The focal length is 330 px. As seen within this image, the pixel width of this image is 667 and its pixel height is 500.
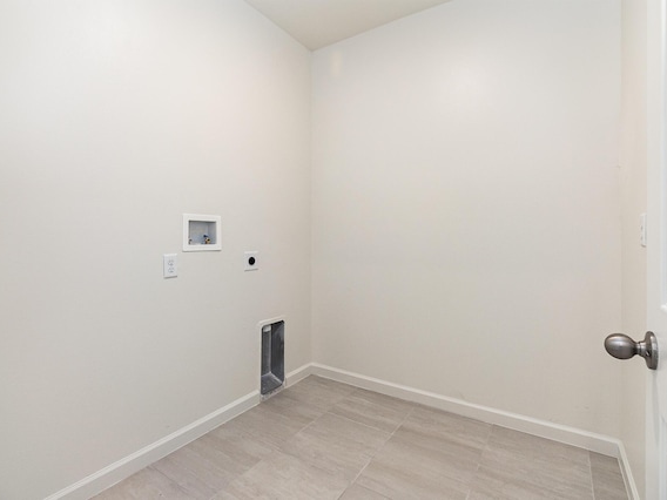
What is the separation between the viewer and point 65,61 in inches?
55.5

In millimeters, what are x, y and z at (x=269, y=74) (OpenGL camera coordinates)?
(-471, 1289, -2425)

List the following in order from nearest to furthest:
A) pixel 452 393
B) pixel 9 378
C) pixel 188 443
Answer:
pixel 9 378 → pixel 188 443 → pixel 452 393

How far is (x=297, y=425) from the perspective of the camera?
209cm

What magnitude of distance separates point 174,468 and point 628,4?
10.6 ft

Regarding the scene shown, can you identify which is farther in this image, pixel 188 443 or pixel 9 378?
pixel 188 443

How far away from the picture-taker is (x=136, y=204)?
167 cm

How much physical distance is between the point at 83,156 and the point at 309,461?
1860 millimetres

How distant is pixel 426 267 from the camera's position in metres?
2.35

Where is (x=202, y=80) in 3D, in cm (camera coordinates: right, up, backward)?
(-78, 102, -197)

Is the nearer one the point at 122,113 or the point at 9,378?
the point at 9,378

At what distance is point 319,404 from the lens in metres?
2.37

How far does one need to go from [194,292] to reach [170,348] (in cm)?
33

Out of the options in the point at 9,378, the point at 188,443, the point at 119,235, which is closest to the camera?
the point at 9,378

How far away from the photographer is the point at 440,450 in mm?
1861

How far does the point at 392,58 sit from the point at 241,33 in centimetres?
108

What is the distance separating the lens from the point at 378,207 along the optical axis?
2.53 metres

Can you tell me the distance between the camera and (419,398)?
2377 mm

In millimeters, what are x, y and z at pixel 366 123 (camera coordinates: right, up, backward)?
(257, 977, -2569)

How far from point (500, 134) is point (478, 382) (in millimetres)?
1585

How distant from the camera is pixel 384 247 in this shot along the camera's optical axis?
8.26 feet

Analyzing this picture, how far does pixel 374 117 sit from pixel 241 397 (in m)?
2.24

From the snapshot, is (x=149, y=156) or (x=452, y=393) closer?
(x=149, y=156)
